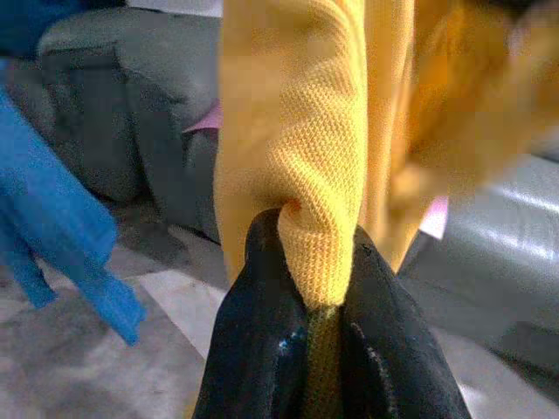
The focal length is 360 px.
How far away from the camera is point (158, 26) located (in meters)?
0.815

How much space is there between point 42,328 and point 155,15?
80.9 centimetres

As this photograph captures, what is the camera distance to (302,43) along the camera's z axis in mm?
84

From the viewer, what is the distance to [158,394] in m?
0.756

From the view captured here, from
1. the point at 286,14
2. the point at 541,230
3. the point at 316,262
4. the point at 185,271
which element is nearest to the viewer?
the point at 316,262

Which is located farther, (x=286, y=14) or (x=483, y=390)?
(x=483, y=390)

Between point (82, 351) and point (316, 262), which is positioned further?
point (82, 351)

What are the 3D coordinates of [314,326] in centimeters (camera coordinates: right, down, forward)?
(0.6, 2.1, 6.2)

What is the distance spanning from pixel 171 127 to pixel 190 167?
96 millimetres

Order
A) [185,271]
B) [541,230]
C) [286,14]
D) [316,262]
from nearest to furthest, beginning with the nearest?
[316,262] < [286,14] < [541,230] < [185,271]

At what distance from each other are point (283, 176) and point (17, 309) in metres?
1.045

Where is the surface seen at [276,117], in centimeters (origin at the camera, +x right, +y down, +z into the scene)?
(-0.1, -2.2, 8.4)

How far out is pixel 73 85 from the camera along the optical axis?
2.735 feet

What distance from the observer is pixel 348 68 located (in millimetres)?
76

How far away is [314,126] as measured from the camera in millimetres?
71

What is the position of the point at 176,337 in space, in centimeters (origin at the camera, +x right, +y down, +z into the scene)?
(-24.6, 31.0, 84.6)

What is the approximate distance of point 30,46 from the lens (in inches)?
32.63

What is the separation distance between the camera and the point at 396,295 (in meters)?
0.063

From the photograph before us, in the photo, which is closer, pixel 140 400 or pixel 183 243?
pixel 140 400

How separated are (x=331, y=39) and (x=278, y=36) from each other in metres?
0.019

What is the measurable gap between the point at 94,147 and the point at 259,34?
97.4 centimetres

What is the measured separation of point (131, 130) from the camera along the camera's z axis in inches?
34.27

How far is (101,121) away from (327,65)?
0.935 m
